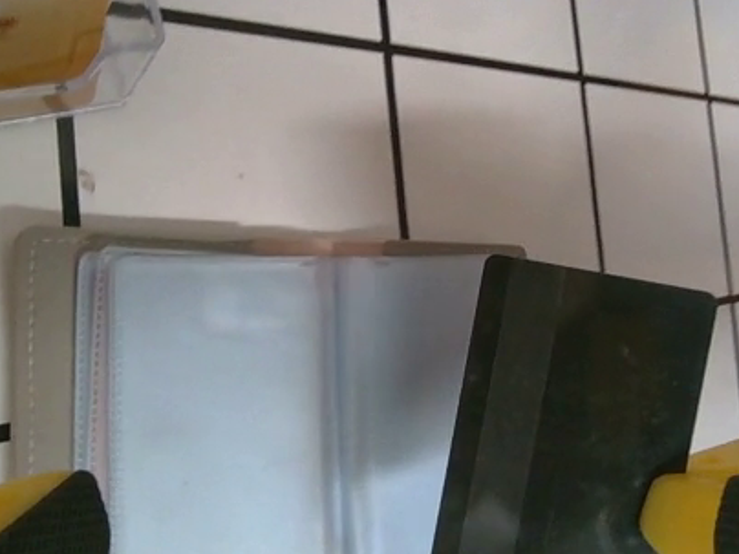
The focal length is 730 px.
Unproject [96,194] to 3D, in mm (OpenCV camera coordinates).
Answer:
(-66, -20, 176)

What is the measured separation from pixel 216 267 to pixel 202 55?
0.190 ft

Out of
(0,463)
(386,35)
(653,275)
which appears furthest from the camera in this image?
(653,275)

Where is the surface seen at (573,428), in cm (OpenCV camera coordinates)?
(4.7, 3.5, 16.5)

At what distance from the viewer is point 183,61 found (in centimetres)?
19.0

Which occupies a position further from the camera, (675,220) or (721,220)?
(721,220)

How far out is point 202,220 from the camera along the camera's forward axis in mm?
191

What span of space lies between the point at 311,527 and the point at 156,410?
0.054 meters

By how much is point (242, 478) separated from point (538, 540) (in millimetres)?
73

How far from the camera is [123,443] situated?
16.6cm

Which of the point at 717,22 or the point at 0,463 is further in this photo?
the point at 717,22

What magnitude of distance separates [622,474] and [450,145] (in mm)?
124

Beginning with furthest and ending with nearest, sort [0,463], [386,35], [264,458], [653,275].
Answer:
[653,275]
[386,35]
[264,458]
[0,463]

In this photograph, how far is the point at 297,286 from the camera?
19.7 centimetres

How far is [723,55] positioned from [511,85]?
0.542ft

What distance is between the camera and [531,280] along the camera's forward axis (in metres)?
0.166

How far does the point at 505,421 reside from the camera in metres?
0.168

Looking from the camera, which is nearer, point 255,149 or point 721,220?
point 255,149

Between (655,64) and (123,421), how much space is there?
10.78 inches

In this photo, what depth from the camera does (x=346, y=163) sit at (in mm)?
218

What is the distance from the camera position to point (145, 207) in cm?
18.2

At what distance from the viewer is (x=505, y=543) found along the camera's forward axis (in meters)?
0.168

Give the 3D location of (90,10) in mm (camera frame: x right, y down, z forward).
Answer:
(-59, -57, 152)
